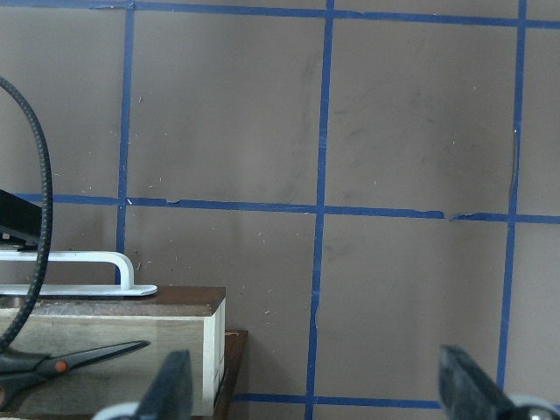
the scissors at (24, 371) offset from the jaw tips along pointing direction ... 14.1 centimetres.
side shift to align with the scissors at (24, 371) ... Left 21.2 centimetres.
